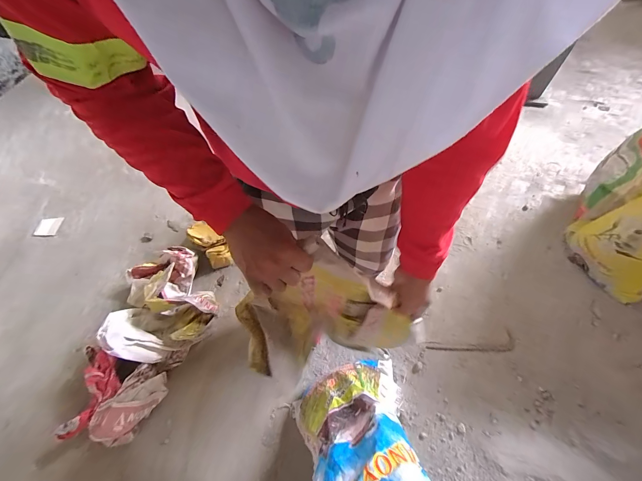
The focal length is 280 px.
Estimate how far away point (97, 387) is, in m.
0.92
